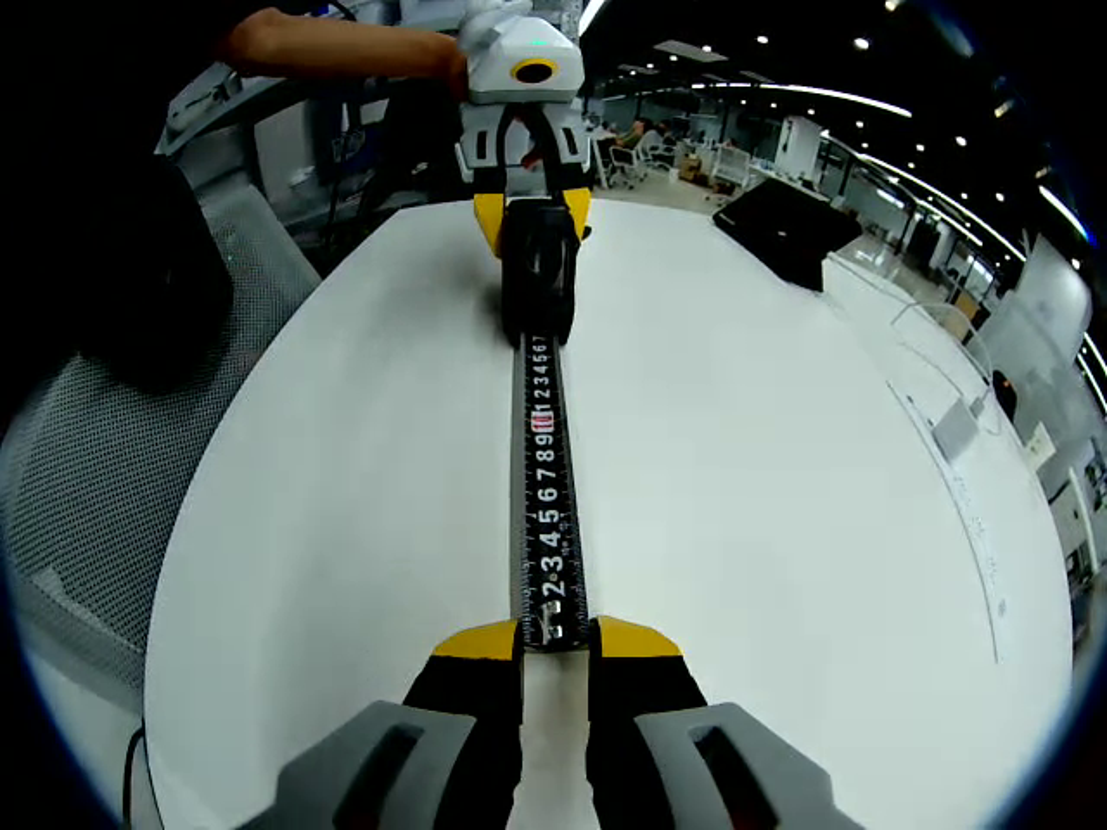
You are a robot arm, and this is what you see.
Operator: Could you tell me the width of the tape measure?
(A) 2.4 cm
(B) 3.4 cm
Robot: A
